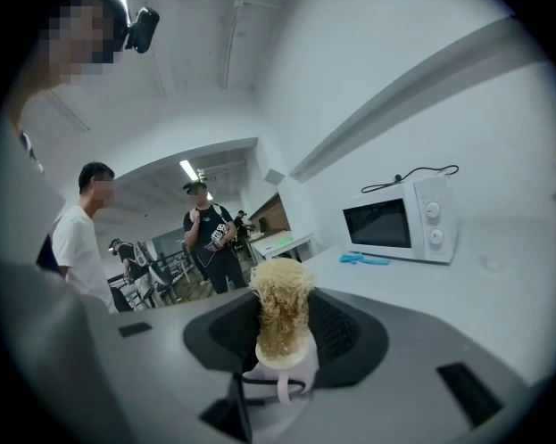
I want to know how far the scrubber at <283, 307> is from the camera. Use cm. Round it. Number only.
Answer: 9
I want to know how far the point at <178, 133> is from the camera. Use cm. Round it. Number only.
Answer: 127
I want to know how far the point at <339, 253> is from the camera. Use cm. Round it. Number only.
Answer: 64
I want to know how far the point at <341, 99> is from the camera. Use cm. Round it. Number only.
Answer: 61
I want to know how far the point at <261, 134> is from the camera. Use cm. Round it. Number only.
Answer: 155
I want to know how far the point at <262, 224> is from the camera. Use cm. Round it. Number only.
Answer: 407
